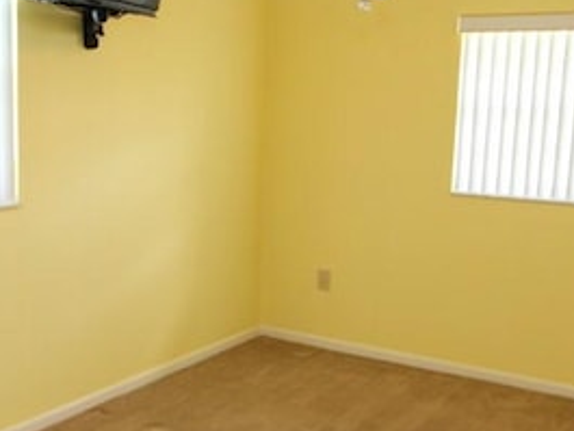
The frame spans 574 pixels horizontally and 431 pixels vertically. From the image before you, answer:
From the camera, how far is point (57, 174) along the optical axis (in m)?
3.26

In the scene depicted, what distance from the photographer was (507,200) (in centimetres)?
408

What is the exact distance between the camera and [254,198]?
4759 mm

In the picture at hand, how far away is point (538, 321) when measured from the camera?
407 centimetres

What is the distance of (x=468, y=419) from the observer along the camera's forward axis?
3656mm

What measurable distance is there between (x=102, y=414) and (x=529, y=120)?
2623 millimetres

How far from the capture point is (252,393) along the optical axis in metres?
3.89

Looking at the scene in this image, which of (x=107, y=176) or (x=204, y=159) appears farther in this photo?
(x=204, y=159)

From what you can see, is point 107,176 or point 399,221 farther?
point 399,221

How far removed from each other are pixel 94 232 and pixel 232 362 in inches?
50.9

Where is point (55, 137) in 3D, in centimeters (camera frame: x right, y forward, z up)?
(-100, 323, 34)

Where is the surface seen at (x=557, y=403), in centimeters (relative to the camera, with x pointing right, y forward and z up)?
(139, 392, -97)

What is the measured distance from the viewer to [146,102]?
3.71 metres

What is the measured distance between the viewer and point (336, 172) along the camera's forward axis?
455cm

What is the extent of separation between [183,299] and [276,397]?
773 mm

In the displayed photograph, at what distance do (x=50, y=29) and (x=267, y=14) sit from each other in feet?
5.82

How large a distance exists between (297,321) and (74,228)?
1858 millimetres

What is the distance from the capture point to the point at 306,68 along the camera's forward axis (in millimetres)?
4561

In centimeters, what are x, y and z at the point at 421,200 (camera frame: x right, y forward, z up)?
(76, 431, 8)

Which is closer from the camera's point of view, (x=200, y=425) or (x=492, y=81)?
(x=200, y=425)

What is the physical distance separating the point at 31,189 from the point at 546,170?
258cm
